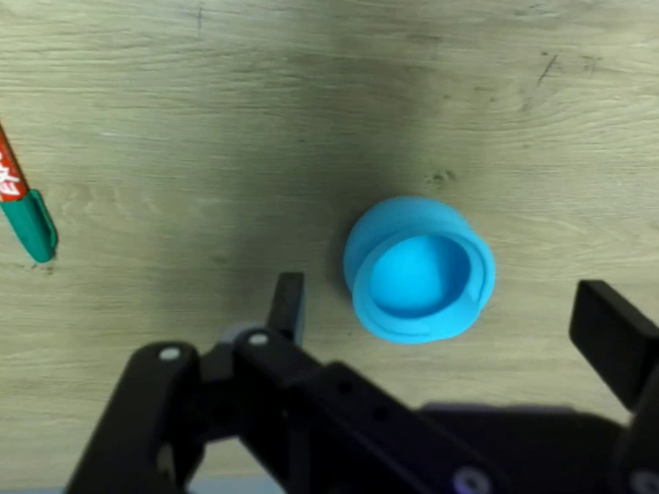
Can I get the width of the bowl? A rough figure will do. 10 cm
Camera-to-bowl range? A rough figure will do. 37 cm
